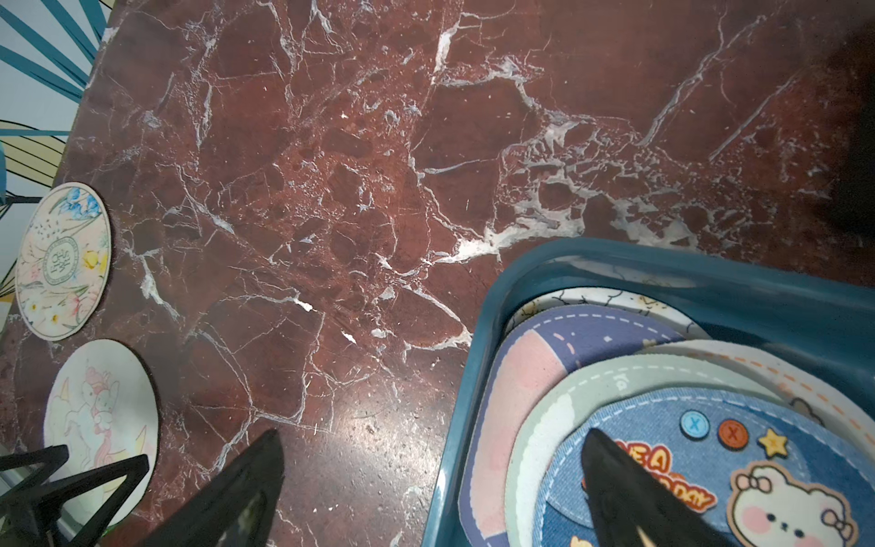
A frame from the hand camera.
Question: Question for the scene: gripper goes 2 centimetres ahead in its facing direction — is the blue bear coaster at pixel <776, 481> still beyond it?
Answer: Yes.

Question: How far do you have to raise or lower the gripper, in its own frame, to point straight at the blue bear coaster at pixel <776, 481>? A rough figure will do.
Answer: Down by 7 centimetres.

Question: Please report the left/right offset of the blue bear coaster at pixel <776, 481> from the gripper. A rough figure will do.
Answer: Right by 18 centimetres.

